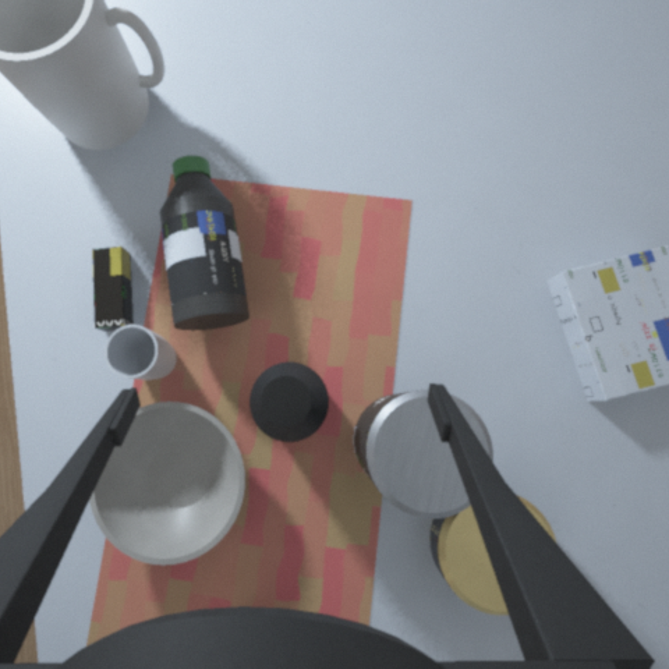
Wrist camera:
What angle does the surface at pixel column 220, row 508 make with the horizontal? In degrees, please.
50 deg.
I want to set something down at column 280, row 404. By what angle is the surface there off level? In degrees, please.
0 deg.
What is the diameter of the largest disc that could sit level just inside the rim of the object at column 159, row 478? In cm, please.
10.7 centimeters.
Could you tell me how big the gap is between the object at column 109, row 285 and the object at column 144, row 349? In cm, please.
1.4 centimeters.
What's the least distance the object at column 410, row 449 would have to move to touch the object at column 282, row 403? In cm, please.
2.6 centimeters.
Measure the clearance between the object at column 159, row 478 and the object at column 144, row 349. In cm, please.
2.0 centimeters.
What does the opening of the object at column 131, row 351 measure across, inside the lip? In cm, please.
3.5 centimeters.
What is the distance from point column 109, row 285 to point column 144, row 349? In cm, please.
5.9 centimeters.
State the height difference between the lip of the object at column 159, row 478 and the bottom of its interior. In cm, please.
3.5 centimeters.
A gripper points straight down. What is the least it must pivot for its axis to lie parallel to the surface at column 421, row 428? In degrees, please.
90 deg.
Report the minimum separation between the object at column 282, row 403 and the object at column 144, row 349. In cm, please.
7.5 centimeters.
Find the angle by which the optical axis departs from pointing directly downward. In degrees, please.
9 deg.
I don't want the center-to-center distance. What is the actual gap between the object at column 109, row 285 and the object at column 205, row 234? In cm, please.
3.9 centimeters.
